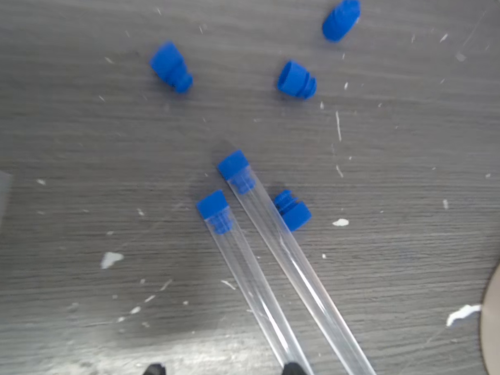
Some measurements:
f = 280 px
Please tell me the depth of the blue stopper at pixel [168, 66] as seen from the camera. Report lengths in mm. 139 mm
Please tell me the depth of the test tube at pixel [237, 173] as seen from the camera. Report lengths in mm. 147 mm
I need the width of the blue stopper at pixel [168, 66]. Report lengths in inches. 0.6 in
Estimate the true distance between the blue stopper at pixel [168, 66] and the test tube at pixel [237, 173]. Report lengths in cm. 6.1 cm
